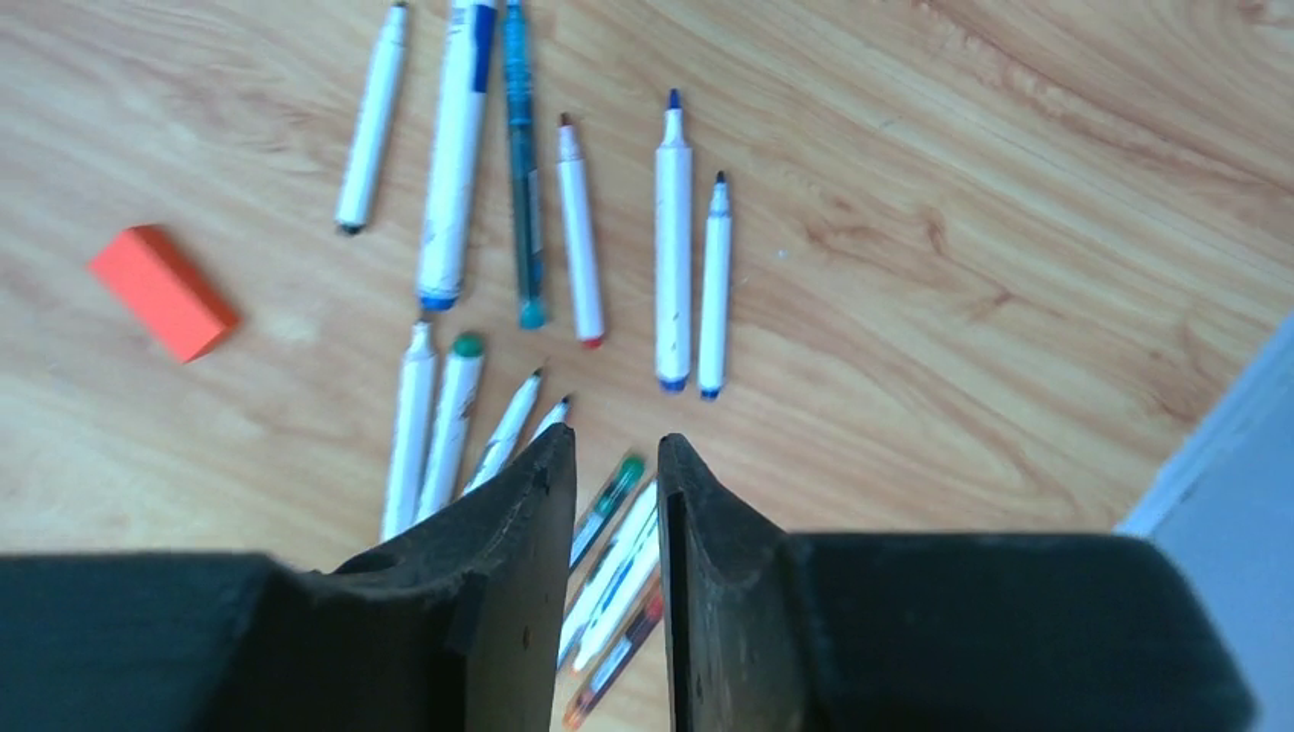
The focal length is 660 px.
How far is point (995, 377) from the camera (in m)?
0.263
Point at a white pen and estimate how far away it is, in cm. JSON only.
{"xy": [388, 52], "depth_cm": 22.9}
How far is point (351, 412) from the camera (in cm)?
27.7
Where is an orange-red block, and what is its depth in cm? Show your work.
Location: (141, 267)
Edge pixels: (115, 238), (216, 344)
Size in pixels = √((216 - 115)² + (344 - 238)²) = 146 px
Actual size ≈ 5.3 cm
Depth = focal length × actual size / size in pixels = 660 × 5.3 / 146 = 24.0 cm
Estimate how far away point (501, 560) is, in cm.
7.6
